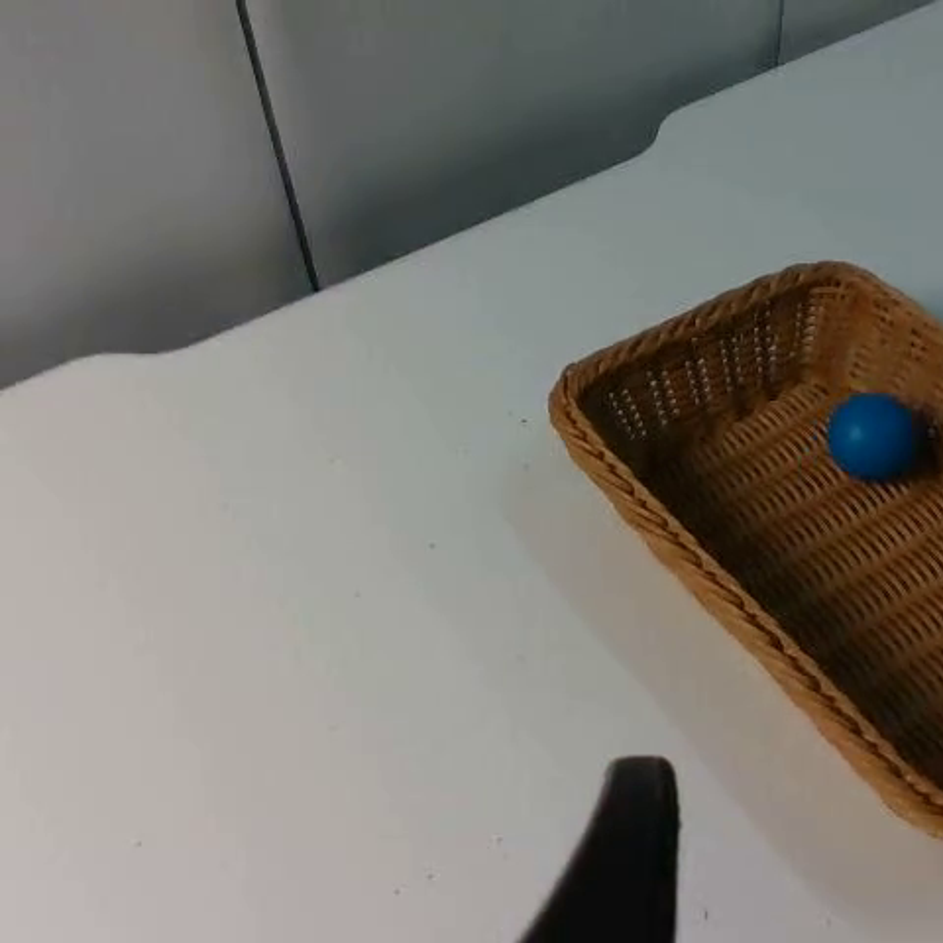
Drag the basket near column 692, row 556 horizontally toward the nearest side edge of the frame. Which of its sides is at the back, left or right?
Left
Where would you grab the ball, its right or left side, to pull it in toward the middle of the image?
Left
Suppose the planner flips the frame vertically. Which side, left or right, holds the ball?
Right
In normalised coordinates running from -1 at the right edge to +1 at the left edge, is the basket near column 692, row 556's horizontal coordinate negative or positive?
Negative
